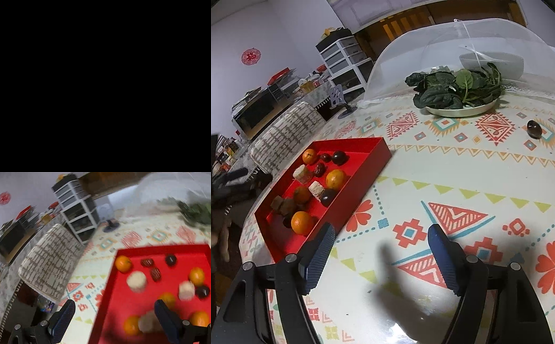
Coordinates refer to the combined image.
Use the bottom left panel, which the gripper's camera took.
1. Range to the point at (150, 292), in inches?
That's 7 inches.
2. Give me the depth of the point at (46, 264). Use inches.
Around 18 inches.
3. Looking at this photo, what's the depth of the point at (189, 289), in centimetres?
Approximately 12 centimetres.
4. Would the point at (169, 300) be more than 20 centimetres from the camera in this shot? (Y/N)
N.
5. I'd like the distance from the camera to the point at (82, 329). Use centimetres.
The depth is 18 centimetres.
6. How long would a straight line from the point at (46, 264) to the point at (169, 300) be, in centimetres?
Just about 51 centimetres.
